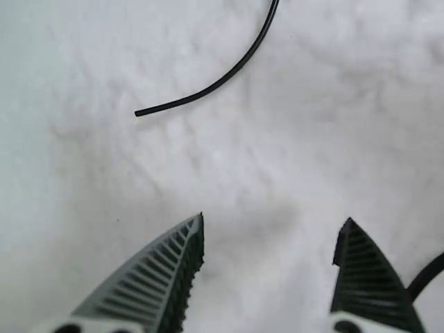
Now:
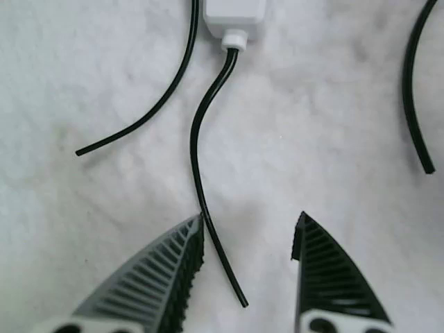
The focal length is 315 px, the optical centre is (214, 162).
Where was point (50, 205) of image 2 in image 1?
[94, 162]
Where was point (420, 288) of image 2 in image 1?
out of view
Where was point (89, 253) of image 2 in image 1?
[125, 216]
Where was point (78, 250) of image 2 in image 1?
[113, 211]
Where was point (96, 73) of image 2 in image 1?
[165, 40]
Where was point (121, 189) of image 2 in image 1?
[168, 158]
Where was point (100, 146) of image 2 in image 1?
[157, 111]
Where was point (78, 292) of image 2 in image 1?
[106, 253]
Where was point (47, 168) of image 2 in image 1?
[98, 125]
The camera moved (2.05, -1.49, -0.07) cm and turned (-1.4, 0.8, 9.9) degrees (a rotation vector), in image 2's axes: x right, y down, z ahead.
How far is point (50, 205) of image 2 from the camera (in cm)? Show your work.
Same point in image 1: (94, 162)
Lens distortion: small
With the camera's turn undone = (94, 162) rotated by (1.4, -0.8, -9.9) degrees = (90, 175)
Shift in x = 90 − 50 = 40 px
Pixels from centre = 90 − 214 = -124 px
Depth = (focal length × move right − pixels from centre × move ahead) / shift = (315 × 2.05 − (-124) × (-0.07)) / 40 = (645.75 − 8.68) / 40 = 637.07 / 40 = 15.9 cm
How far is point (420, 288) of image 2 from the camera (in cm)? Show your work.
Same point in image 1: out of view, so can't triangulate
Depth by eye ≈ 13.0 cm
